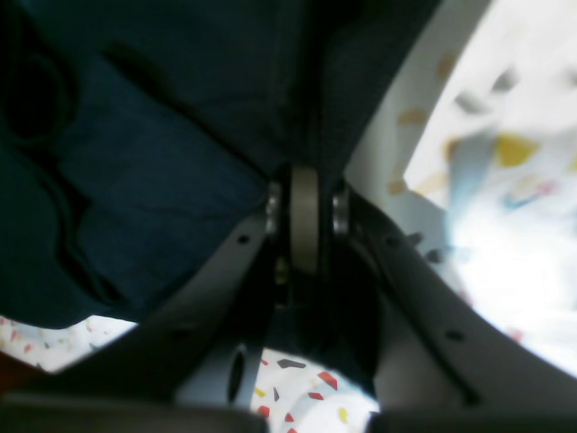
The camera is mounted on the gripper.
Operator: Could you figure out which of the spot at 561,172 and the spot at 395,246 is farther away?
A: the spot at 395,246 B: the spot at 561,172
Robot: B
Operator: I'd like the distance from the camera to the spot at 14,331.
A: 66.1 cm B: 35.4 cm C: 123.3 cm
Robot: B
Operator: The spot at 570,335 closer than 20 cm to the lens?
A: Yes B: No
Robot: A
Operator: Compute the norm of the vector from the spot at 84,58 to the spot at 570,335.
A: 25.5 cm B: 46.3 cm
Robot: A
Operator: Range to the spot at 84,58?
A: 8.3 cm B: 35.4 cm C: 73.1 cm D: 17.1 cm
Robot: D
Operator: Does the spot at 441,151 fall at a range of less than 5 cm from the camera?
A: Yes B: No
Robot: B
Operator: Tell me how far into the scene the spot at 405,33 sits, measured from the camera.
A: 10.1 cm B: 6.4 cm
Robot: A
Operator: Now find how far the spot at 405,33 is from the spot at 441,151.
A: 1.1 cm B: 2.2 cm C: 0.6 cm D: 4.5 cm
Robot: D
